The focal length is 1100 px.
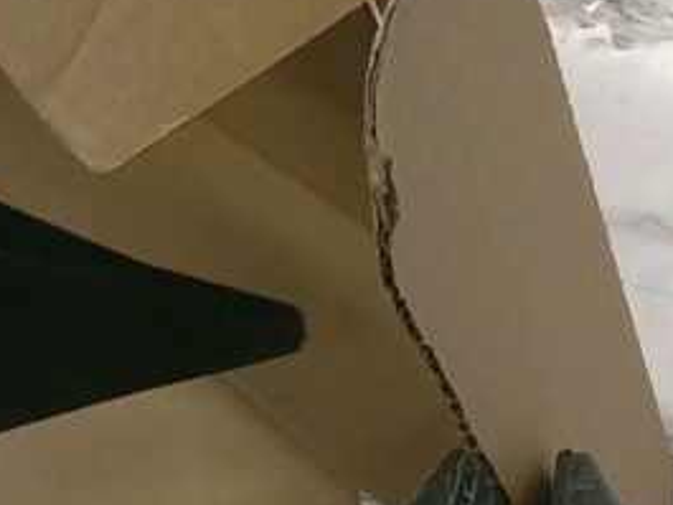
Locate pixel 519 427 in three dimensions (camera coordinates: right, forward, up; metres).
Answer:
(0.024, 0.144, -0.023)

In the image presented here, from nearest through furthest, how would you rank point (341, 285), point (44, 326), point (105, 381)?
point (44, 326), point (105, 381), point (341, 285)

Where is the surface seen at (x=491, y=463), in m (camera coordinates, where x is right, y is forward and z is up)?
(0.019, 0.134, -0.026)

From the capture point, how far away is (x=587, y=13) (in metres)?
0.35

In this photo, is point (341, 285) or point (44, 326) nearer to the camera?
point (44, 326)

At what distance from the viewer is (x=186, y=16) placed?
5.95 inches

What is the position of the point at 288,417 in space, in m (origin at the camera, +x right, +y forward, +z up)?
(-0.012, 0.307, -0.045)

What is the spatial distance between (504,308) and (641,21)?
22.5 centimetres

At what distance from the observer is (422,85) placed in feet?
0.41

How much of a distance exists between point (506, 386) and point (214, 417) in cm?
18.3

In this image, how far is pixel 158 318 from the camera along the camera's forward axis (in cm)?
23.1

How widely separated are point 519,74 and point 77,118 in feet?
0.19

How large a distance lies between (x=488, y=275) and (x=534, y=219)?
0.02m

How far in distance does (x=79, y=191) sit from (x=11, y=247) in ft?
0.56

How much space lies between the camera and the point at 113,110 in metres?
0.15

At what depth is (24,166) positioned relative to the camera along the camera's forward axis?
0.39 m

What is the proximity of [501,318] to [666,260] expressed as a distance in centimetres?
16.2

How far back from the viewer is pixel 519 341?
147mm

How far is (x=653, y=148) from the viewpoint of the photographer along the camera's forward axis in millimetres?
311

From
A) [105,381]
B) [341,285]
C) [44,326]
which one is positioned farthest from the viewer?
[341,285]

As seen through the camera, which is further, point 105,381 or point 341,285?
point 341,285

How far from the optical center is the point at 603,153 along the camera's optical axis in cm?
31.7
